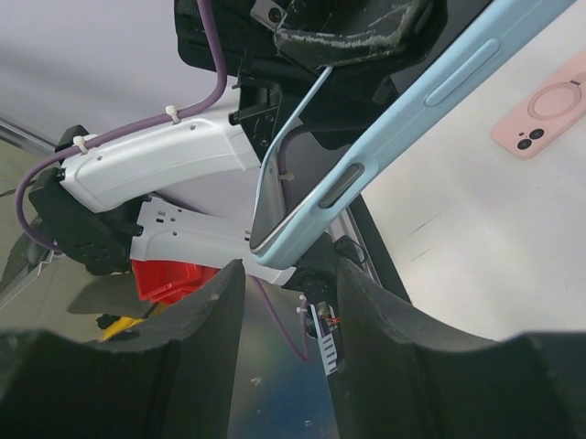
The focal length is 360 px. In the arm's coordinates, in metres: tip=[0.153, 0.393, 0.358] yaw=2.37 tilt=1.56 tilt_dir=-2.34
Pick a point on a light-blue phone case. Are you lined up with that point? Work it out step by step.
Light-blue phone case: at (507, 25)
Going straight down, the gripper lands at: (290, 266)
Offset right in the image ≈ 0.100 m
Offset up in the image ≈ -0.006 m (measured parallel to the ground, though from here the point appears above the landing spot)
Image right, in the arm's axes = (cos(yaw), sin(yaw)) = (cos(2.37), sin(2.37)) = (-0.717, 0.697)
Image up, in the arm's axes = (-sin(yaw), cos(yaw)) = (-0.697, -0.717)
Move = offset right · image right + offset up · image up = 0.100 · (-0.717, 0.697) + (-0.006) · (-0.697, -0.717) = (-0.068, 0.074) m
Target = tip + move = (0.153, 0.393) + (-0.068, 0.074) = (0.085, 0.467) m
Distance to move = √((-0.068)² + 0.074²) = 0.100 m
Lined up (within 0.02 m)? 0.100 ≥ 0.02, so no
